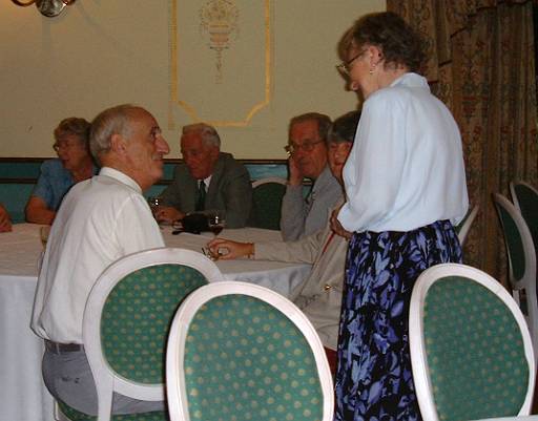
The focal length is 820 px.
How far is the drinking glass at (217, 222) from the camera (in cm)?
333.6
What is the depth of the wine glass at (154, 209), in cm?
371.3
